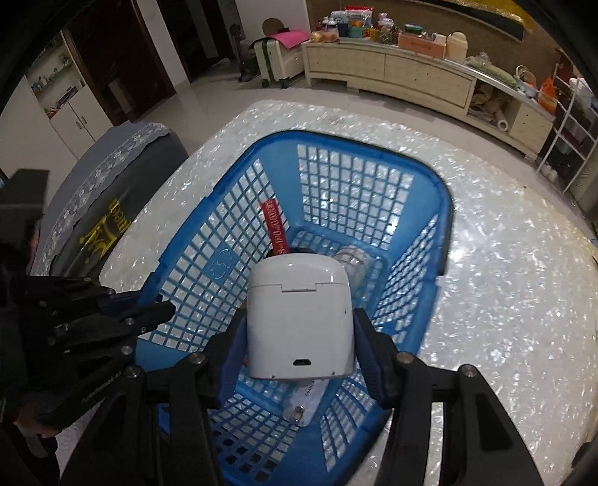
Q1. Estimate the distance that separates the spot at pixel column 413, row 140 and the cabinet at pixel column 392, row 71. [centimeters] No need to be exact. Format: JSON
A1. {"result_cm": 122}

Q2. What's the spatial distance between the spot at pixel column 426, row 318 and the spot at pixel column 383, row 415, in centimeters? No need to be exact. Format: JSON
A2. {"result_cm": 6}

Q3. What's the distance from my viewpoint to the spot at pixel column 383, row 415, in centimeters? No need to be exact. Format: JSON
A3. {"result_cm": 10}

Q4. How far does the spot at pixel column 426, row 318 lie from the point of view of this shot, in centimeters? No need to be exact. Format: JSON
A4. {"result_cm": 12}

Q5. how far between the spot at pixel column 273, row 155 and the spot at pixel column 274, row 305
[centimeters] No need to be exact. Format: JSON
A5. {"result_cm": 18}

